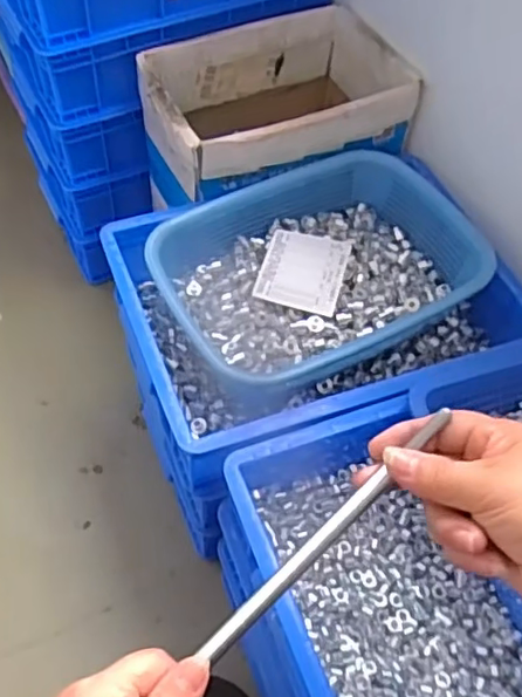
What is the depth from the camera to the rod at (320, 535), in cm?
38.0
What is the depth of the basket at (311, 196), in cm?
76.4
